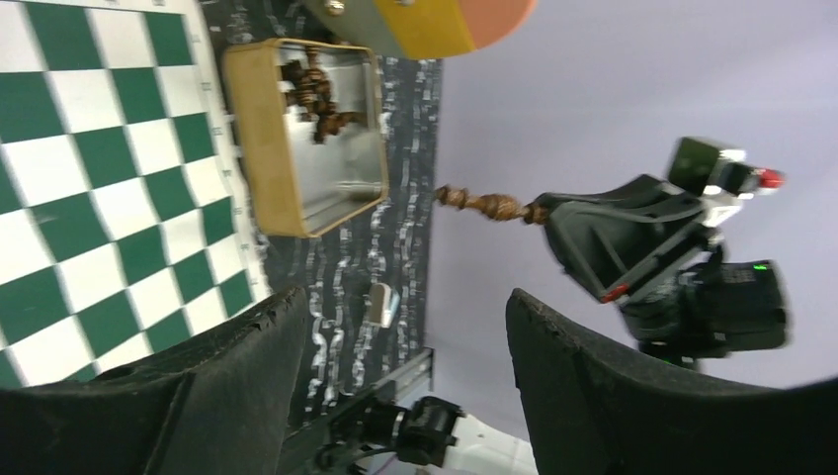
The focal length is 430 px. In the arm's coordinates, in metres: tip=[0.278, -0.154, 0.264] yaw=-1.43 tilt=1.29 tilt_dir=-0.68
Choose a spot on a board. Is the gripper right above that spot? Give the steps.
Board: at (131, 266)
Where the gripper would land: (3, 245)
Gap right in the image ~ 0.072 m
Gap up in the image ~ -0.027 m
Image right, in the arm's axes = (cos(yaw), sin(yaw)) = (cos(-1.43), sin(-1.43)) = (0.140, -0.990)
Image up, in the arm's axes = (-sin(yaw), cos(yaw)) = (0.990, 0.140)
Move = gap right * image right + gap up * image up = 0.072 * (0.140, -0.990) + (-0.027) * (0.990, 0.140) = (-0.017, -0.075) m
New position = tip + move = (0.278, -0.154) + (-0.017, -0.075) = (0.261, -0.229) m
Distance to move = sqrt((-0.017)**2 + (-0.075)**2) = 0.077 m
Lined up (within 0.02 m)? 0.077 >= 0.02, so no
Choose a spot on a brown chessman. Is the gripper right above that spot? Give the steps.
Brown chessman: at (498, 207)
Where the gripper would land: (3, 245)
Gap right in the image ~ 0.135 m
Gap up in the image ~ 0.019 m
Image right, in the arm's axes = (cos(yaw), sin(yaw)) = (cos(-1.43), sin(-1.43)) = (0.140, -0.990)
Image up, in the arm's axes = (-sin(yaw), cos(yaw)) = (0.990, 0.140)
Move = gap right * image right + gap up * image up = 0.135 * (0.140, -0.990) + 0.019 * (0.990, 0.140) = (0.038, -0.131) m
New position = tip + move = (0.278, -0.154) + (0.038, -0.131) = (0.316, -0.285) m
Distance to move = sqrt(0.038**2 + (-0.131)**2) = 0.136 m
Lined up (within 0.02 m)? 0.136 >= 0.02, so no
